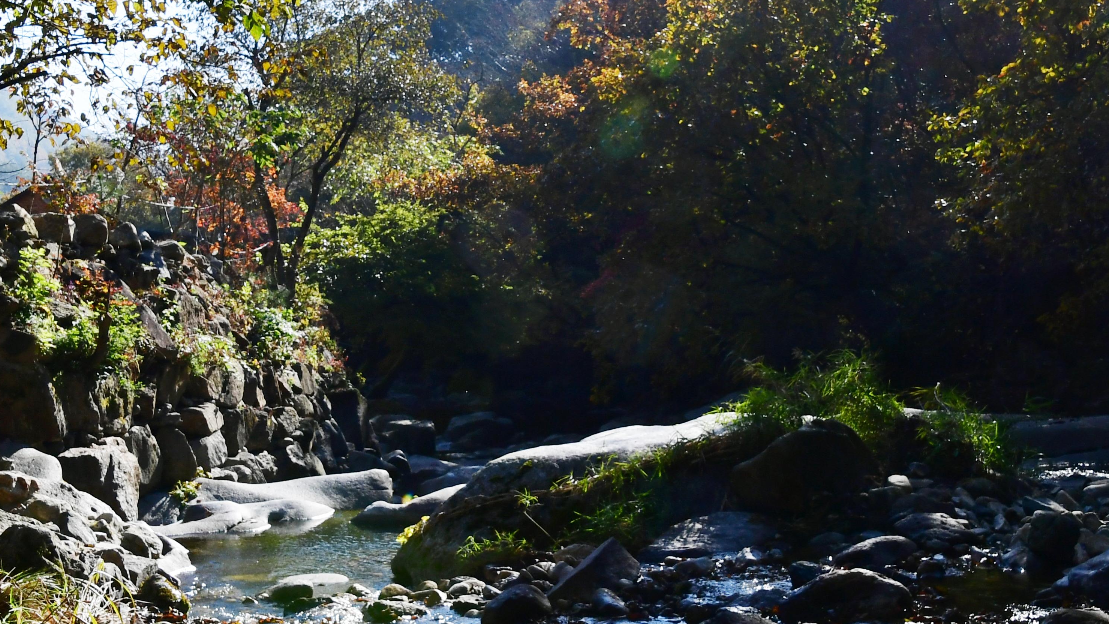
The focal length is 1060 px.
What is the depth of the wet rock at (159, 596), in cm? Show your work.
Edge pixels: (142, 585), (190, 607)
Real span ≈ 34.1 cm
Span in pixels = √((190 - 142)² + (607 - 585)²) = 53 px
Distance = focal length · real span / span in pixels = 1060 · 34.1 / 53 = 682.0 cm
